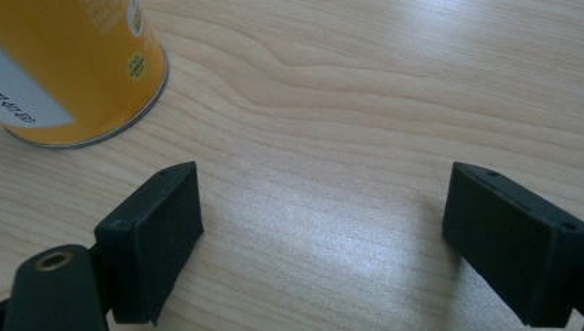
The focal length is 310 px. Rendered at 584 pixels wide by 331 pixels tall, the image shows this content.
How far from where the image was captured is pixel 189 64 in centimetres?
13.7

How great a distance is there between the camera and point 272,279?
0.095 m

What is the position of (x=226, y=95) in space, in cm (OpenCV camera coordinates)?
(-2.7, -2.9, 12.9)

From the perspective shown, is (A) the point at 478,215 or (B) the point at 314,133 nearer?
(A) the point at 478,215

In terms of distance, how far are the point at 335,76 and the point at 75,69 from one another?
0.093m

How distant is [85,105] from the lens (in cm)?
10.5

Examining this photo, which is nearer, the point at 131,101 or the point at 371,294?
the point at 371,294

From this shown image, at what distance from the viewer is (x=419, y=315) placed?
3.56 inches

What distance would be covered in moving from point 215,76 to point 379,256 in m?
0.096

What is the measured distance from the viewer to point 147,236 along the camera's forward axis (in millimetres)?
63

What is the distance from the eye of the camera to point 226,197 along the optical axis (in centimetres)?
10.8

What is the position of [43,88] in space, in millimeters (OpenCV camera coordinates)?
(-75, -23, 94)

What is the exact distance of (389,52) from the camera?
139mm

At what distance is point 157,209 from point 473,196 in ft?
0.243

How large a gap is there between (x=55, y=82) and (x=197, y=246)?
0.066 metres

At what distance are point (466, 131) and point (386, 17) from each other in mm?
69

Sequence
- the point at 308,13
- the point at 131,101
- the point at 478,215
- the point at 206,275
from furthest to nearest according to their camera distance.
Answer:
the point at 308,13 → the point at 131,101 → the point at 206,275 → the point at 478,215

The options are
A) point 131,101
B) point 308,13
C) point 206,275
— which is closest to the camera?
point 206,275

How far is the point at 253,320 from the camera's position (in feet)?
0.297

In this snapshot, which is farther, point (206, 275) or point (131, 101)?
point (131, 101)

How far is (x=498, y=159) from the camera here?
0.372 ft

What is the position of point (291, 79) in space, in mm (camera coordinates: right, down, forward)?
(0, -36, 132)
